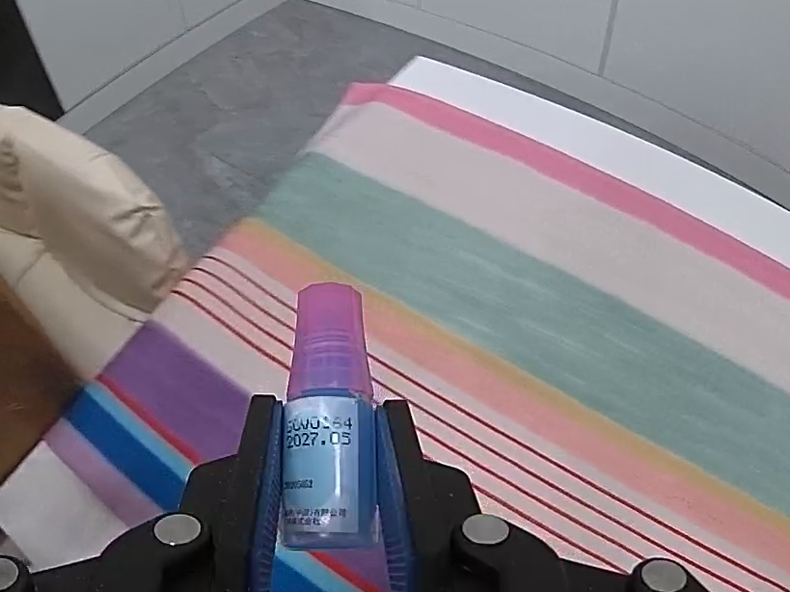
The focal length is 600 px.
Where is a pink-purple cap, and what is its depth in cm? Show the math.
Pixel: (330, 323)
Opposite edges: (295, 341), (365, 341)
Span in pixels = 365 − 295 = 70 px
True span ≈ 1.5 cm
Depth = focal length × true span ÷ span in pixels = 600 × 1.5 ÷ 70 = 12.9 cm
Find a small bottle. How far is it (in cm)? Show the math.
Pixel: (330, 441)
Opposite edges: (284, 416), (372, 416)
Span in pixels = 372 − 284 = 88 px
True span ≈ 1.7 cm
Depth = focal length × true span ÷ span in pixels = 600 × 1.7 ÷ 88 = 11.6 cm
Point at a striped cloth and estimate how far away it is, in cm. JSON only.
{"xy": [636, 389], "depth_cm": 33.2}
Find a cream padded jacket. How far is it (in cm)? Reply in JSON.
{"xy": [63, 219], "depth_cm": 43.6}
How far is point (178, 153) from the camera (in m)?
1.218
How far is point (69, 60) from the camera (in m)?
1.174
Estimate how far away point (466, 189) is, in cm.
44.8
